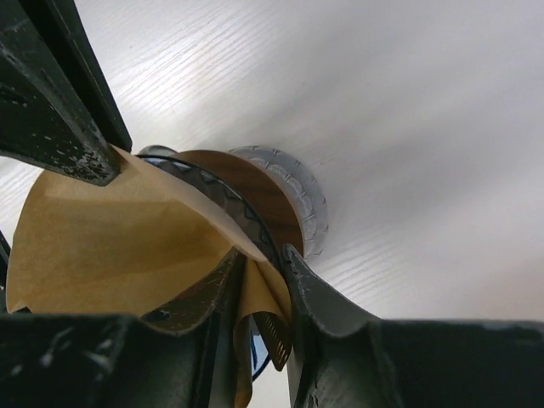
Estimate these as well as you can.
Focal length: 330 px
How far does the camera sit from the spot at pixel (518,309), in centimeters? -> Approximately 24.3 centimeters
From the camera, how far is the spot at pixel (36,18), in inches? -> Approximately 3.0 inches
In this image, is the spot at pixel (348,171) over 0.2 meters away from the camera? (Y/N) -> Y
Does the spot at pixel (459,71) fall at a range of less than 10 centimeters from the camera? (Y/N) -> N
